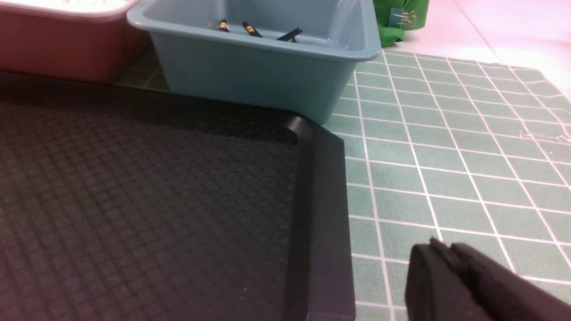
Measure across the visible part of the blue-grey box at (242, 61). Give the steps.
Physical span ≈ 19.1 cm
Edges: (159, 61), (364, 61)
Span in the image = 364 − 159 = 205 px
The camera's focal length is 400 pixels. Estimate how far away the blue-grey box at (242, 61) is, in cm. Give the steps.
Distance = focal length × physical span / span in the image = 400 × 19.1 / 205 = 37.3 cm
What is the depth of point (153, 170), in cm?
33.6
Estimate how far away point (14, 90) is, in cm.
40.0
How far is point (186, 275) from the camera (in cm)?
26.0
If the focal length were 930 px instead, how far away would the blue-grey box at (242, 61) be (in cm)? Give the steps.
Distance = focal length × physical span / span in the image = 930 × 19.1 / 205 = 86.6 cm
